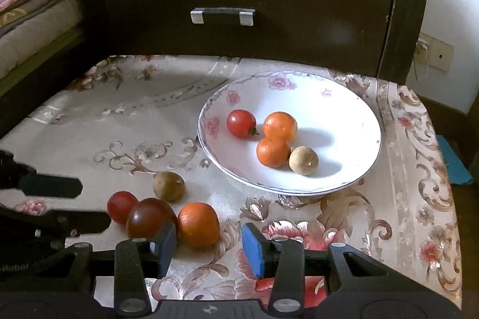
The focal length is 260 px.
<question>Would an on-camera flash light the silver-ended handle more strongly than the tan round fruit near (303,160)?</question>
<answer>no</answer>
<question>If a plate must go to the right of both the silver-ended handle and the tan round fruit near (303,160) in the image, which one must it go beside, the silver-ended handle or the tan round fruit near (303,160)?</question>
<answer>the tan round fruit</answer>
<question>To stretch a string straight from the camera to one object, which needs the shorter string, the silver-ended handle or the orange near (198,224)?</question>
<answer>the orange</answer>
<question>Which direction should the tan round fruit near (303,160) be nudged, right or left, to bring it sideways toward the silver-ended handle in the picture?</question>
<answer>left</answer>
